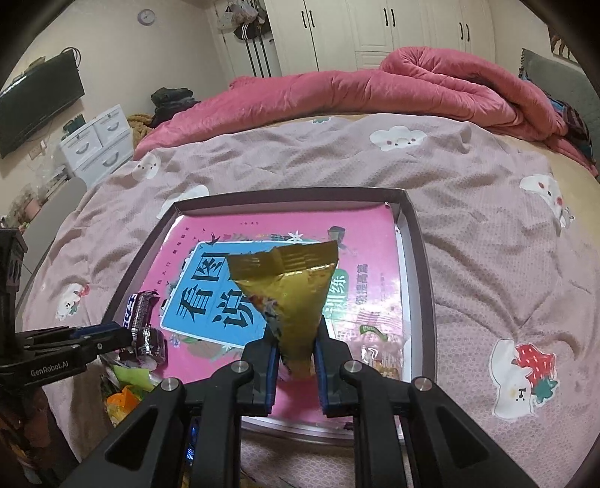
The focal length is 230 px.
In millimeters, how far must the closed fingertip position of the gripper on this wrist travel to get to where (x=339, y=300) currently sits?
64

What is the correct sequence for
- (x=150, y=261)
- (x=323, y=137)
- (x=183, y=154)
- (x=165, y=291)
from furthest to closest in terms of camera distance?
1. (x=183, y=154)
2. (x=323, y=137)
3. (x=150, y=261)
4. (x=165, y=291)

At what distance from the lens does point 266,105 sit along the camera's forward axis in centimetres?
51.2

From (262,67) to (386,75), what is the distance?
2.813 metres

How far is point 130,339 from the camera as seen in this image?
0.525 feet

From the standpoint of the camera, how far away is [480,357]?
12.5 centimetres

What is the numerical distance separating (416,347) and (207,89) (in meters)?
3.208

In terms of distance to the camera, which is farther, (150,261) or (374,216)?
(150,261)

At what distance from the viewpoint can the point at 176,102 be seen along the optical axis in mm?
1464

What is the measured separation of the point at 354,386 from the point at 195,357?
0.152 metres

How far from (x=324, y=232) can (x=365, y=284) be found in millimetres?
73

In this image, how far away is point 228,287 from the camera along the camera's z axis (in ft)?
0.696

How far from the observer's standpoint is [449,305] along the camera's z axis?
0.157 m

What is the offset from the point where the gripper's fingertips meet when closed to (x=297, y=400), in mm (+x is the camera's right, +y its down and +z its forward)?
(-1, 58, 9)

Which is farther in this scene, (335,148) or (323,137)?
(323,137)

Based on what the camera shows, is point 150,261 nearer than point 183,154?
Yes

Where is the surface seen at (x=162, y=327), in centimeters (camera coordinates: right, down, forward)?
(-13.6, 6.5, 19.7)

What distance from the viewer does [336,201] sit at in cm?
24.4

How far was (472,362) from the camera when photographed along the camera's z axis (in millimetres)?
124

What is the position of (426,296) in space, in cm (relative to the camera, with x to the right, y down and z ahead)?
(9.4, 2.5, 14.8)

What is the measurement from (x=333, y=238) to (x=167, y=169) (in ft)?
1.370

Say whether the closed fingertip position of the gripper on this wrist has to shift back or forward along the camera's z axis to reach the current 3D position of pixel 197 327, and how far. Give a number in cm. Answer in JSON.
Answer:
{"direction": "forward", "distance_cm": 6.1}

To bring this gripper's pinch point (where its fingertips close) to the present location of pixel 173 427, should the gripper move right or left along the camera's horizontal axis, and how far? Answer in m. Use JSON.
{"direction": "left", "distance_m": 0.039}

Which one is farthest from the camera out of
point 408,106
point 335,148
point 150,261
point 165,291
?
point 408,106

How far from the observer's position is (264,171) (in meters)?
0.328

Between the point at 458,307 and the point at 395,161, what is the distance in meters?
0.195

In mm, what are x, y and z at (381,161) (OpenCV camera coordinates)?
(111, -132, 267)
